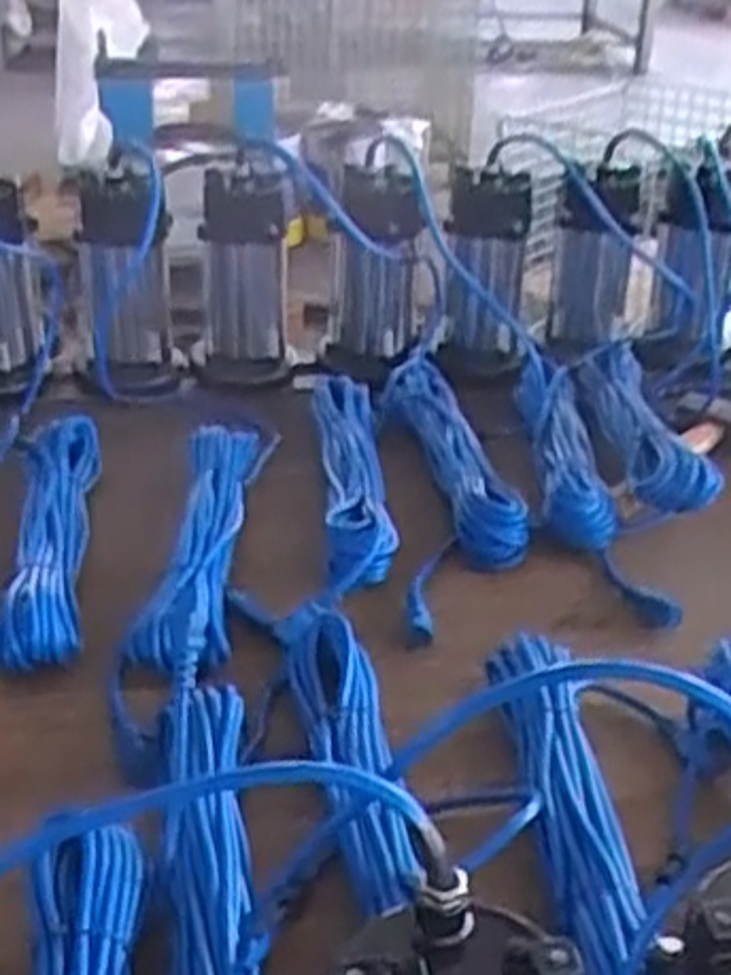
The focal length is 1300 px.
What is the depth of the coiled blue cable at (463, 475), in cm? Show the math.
Edges: (403, 363), (513, 566)
Physical span ≈ 22.6 cm
Span in pixels = √((513 - 403)² + (566 - 363)²) = 231 px
Distance = focal length × physical span / span in pixels = 1300 × 22.6 / 231 = 127.2 cm
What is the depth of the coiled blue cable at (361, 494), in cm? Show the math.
Edges: (344, 375), (364, 587)
Physical span ≈ 19.7 cm
Span in pixels = √((364 - 344)² + (587 - 375)²) = 213 px
Distance = focal length × physical span / span in pixels = 1300 × 19.7 / 213 = 120.2 cm
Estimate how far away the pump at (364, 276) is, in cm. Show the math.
Edges: (388, 164), (368, 382)
Physical span ≈ 24.2 cm
Span in pixels = √((388 - 368)² + (382 - 164)²) = 219 px
Distance = focal length × physical span / span in pixels = 1300 × 24.2 / 219 = 143.7 cm
